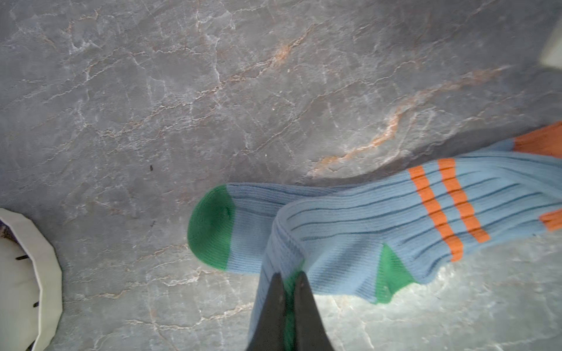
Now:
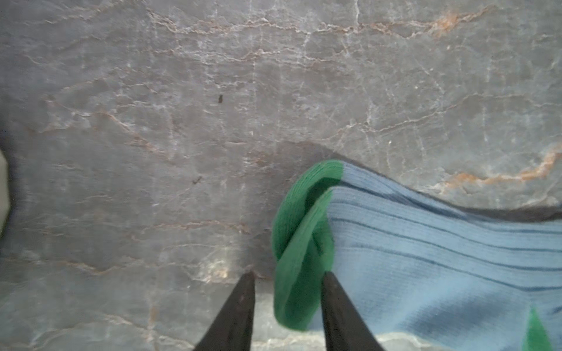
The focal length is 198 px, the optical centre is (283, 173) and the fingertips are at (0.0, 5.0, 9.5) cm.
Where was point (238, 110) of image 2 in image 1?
[163, 171]
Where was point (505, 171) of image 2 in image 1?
[359, 144]
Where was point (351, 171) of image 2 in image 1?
[233, 188]
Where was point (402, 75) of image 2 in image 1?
[260, 105]
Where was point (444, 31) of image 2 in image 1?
[282, 60]
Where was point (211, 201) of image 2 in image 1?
[164, 234]
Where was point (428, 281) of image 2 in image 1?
[314, 252]
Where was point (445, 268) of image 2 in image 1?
[324, 239]
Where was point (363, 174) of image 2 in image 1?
[243, 186]
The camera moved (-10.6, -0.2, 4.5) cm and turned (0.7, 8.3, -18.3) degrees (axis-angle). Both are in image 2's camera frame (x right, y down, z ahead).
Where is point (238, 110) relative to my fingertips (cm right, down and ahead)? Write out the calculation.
Same point in image 1: (163, 171)
Lens distortion: small
Without the rotation = (163, 171) rotated by (-0.7, -8.3, 18.3) degrees = (128, 127)
Shift in x = 128 - 238 = -110 px
Pixels from centre = 128 - 283 = -155 px
Depth = (focal length * move right - pixels from centre * move ahead) / shift = (198 * (-10.6) - (-155) * 4.5) / (-110) = (-2098.8 - (-697.5)) / (-110) = -1401.3 / (-110) = 12.7 cm
Right of the camera ~ -2.9 cm
Down from the camera ~ -3.8 cm
From the fingertips = (right, down, depth) - fingertips = (-2.9, -3.8, 12.7) - (0.0, 5.0, 9.5) = (-2.9, -8.8, 3.2) cm
Between the fingers? no
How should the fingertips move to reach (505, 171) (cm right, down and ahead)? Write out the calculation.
Same point in image 1: (359, 144)
Lens distortion: small
Without the rotation = (359, 144) rotated by (-0.7, -8.3, 18.3) degrees = (333, 167)
Shift in x = 333 - 505 = -172 px
Pixels from centre = 333 - 283 = 50 px
Depth = (focal length * move right - pixels from centre * move ahead) / shift = (198 * (-10.6) - 50 * 4.5) / (-172) = (-2098.8 - 225) / (-172) = -2323.8 / (-172) = 13.5 cm
Right of the camera = (x - centre x) * depth / focal length = (505 - 283) * 13.5 / 198 = 15.1 cm
Down from the camera = (y - centre y) * depth / focal length = (171 - 173) * 13.5 / 198 = -0.1 cm
From the fingertips = (right, down, depth) - fingertips = (15.1, -0.1, 13.5) - (0.0, 5.0, 9.5) = (15.1, -5.1, 4.0) cm
Between the fingers? no
